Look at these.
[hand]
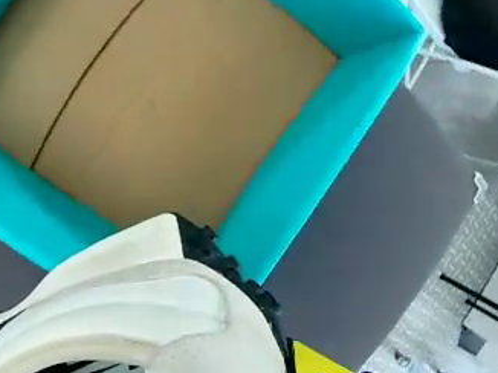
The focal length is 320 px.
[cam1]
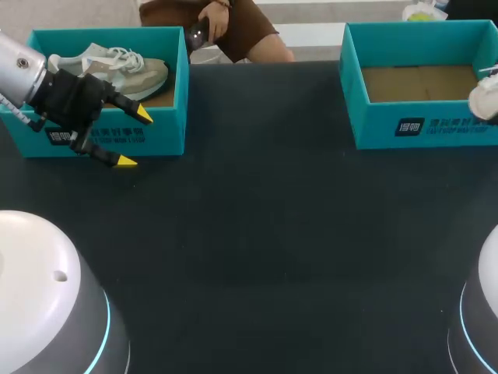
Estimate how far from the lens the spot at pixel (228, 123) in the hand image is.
around 32.1 centimetres
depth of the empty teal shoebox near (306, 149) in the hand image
around 26.2 centimetres
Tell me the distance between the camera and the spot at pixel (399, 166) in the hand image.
around 38.3 centimetres
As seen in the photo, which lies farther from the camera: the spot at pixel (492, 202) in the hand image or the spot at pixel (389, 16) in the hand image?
the spot at pixel (492, 202) in the hand image
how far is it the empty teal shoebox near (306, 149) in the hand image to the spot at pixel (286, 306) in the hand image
around 21.3 centimetres
